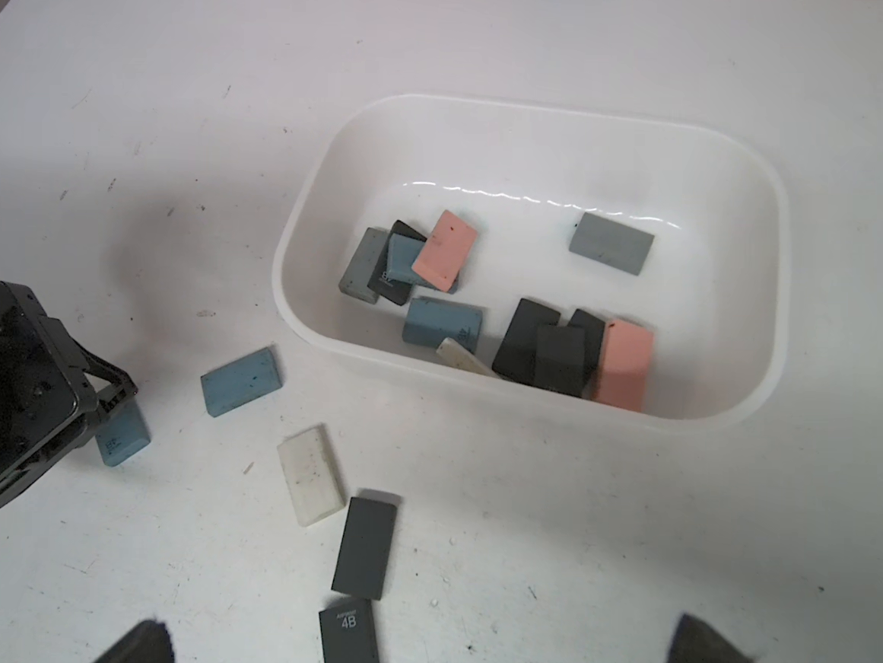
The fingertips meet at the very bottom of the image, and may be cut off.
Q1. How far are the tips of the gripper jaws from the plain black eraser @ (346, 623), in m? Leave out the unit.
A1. 0.174

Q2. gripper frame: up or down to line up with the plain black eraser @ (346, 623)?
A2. down

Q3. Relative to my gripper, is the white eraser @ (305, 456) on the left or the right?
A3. left

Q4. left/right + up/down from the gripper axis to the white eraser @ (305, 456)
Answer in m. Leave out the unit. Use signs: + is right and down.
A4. [-0.063, 0.087]

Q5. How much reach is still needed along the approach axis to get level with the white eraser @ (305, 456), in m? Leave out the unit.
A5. 0.169

